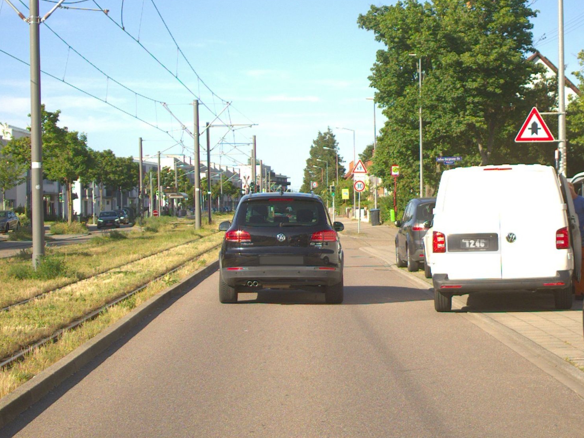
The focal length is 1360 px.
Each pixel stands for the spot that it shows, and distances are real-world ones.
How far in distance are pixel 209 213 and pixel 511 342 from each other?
196 feet

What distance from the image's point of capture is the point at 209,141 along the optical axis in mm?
73865

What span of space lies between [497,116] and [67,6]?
38586 mm

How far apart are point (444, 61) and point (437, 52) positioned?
207 inches

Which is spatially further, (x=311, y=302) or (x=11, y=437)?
(x=311, y=302)

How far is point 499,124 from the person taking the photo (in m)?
61.6

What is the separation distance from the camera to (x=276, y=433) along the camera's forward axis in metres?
8.87

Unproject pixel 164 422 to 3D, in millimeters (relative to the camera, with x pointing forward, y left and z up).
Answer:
(9203, 863, -1371)

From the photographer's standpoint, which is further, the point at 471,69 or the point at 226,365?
the point at 471,69

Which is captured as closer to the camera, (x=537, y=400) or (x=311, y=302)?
(x=537, y=400)

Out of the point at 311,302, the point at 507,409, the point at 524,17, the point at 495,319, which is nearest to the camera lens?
the point at 507,409

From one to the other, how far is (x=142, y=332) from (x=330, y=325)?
2.34 m

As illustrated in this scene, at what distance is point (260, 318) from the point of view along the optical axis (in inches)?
683

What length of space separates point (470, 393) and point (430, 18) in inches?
2097

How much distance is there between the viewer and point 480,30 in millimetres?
63304

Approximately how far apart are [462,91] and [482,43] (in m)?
2.33

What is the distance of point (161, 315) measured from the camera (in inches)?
706

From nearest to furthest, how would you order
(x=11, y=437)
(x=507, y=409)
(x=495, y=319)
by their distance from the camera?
1. (x=11, y=437)
2. (x=507, y=409)
3. (x=495, y=319)

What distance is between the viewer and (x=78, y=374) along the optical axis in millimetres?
11739

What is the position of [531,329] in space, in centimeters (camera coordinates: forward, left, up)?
(1547, -274, -126)

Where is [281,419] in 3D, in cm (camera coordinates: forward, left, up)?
(936, 8, -138)

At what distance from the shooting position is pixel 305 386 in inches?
435

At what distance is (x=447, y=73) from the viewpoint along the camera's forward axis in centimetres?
6331
